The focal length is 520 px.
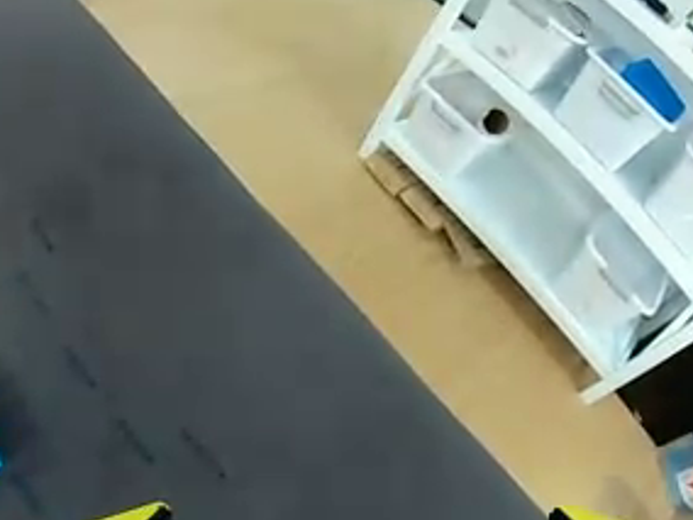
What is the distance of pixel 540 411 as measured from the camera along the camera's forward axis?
1.384 metres

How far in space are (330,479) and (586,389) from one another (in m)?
1.383

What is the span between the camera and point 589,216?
173.9 cm

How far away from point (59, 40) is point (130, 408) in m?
0.470

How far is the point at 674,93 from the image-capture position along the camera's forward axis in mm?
1225

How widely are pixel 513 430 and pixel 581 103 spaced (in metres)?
0.905

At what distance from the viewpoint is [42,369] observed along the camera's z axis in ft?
1.024

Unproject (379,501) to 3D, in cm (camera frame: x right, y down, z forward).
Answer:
(2.3, 17.6, 34.8)

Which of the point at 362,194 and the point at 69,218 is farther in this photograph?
the point at 362,194

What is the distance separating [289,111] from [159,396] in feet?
5.135

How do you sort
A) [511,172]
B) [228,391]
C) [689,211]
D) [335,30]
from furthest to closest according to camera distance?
[335,30] → [511,172] → [689,211] → [228,391]

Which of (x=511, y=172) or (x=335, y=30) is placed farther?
(x=335, y=30)

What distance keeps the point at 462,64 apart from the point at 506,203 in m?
0.485

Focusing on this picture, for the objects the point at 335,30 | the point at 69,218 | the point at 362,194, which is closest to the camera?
the point at 69,218

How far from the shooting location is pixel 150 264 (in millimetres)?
396

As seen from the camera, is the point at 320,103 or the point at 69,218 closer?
the point at 69,218

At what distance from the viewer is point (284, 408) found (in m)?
0.366

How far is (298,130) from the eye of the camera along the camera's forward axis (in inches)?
67.82

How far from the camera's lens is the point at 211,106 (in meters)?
1.660

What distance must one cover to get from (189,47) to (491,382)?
161.7cm

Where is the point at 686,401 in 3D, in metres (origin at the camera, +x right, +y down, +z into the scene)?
(1.097, 0.425, 1.357)

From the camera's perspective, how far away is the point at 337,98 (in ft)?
6.285

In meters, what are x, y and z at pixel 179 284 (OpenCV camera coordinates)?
(-0.133, 0.017, 0.396)
